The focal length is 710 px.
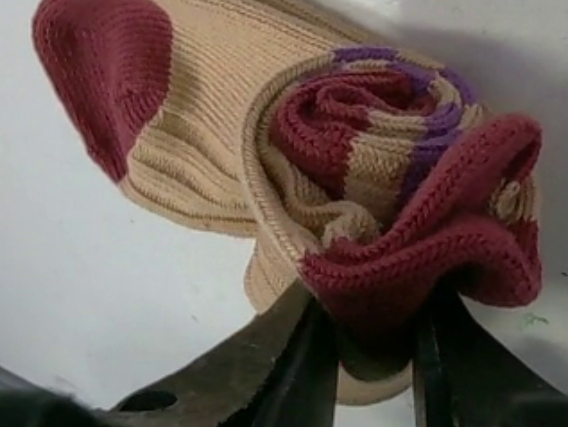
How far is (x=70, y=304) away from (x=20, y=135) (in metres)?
0.129

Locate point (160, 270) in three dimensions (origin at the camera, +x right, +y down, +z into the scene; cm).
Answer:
(-4.9, 2.3, 30.1)

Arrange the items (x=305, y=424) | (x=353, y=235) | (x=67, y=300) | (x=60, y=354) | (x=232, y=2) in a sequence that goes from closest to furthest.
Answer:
(x=305, y=424) → (x=353, y=235) → (x=232, y=2) → (x=67, y=300) → (x=60, y=354)

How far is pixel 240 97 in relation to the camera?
161 mm

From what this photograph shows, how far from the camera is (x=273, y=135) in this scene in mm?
132

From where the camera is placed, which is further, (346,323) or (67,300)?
(67,300)

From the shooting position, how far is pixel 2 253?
427 mm

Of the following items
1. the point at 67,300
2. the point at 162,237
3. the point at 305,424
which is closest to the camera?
the point at 305,424

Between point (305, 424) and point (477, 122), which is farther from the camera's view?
point (477, 122)

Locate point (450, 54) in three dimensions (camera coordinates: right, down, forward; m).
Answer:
(0.034, -0.032, 0.139)

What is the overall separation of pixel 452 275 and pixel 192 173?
81 mm

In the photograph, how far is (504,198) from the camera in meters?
0.119

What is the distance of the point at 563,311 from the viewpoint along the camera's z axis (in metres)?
0.163

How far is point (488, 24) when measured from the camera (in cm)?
12.9

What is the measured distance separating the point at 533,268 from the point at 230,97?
3.08 inches

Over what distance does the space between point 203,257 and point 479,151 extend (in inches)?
6.70

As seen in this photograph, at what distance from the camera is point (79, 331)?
16.88 inches

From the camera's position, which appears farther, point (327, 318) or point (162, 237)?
point (162, 237)

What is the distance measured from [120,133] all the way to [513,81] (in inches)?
4.12

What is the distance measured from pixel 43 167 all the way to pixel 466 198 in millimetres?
235

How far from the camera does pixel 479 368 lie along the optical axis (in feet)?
0.276

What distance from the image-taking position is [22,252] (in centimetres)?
40.0

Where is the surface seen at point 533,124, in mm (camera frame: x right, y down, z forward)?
(43, -15, 115)
